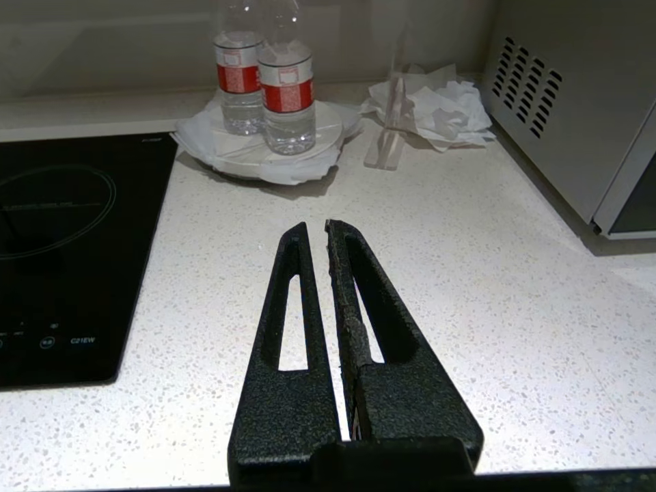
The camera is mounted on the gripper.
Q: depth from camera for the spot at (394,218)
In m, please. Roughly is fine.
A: Around 0.51 meters.
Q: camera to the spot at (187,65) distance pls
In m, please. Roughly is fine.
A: Around 0.66 meters.
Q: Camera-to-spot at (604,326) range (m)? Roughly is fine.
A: Around 0.41 meters.
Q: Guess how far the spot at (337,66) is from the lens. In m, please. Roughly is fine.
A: Around 0.69 meters.
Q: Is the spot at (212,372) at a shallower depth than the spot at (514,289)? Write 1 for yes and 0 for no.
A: 1
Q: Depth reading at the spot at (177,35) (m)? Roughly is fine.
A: Around 0.63 meters.
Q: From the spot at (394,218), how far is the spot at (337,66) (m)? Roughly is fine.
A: Around 0.31 meters.
